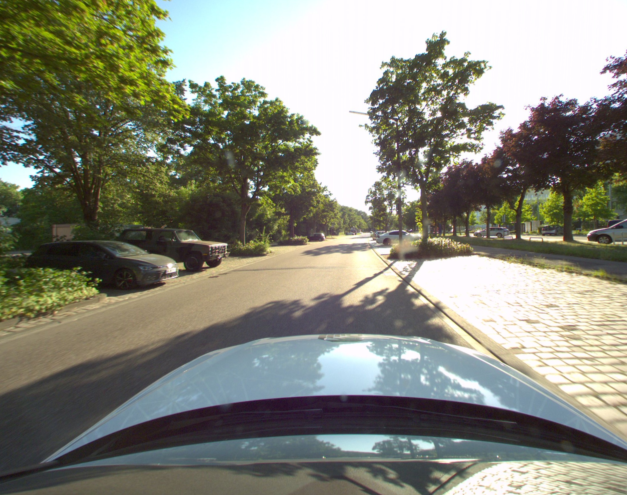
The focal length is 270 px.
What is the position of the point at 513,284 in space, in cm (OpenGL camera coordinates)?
(516, -95, -661)

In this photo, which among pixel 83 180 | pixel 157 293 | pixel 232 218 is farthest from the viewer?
pixel 232 218

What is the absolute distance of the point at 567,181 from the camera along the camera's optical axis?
16986 mm

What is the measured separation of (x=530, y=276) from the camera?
738 cm

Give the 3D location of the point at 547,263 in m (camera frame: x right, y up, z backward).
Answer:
(8.45, -0.56, -9.08)

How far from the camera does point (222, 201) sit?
92.4ft

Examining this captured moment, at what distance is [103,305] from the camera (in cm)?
706

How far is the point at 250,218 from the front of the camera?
3327cm

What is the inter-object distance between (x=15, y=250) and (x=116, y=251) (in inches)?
233

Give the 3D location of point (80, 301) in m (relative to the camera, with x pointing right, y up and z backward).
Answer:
(-5.39, -1.22, -6.91)

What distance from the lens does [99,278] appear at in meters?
7.88

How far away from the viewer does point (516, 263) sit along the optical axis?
9995mm

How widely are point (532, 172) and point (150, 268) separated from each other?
1024 inches

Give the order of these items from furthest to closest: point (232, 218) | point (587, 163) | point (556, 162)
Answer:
point (232, 218), point (556, 162), point (587, 163)

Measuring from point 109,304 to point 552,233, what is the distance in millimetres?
48212

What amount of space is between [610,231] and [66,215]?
73144 mm

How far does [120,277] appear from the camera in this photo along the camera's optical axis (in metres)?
8.84

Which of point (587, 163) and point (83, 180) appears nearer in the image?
point (587, 163)

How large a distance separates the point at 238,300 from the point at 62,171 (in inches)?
910

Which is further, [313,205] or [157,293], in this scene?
[313,205]

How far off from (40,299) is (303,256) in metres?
13.4

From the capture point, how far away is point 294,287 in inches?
311

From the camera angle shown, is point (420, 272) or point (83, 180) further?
point (83, 180)
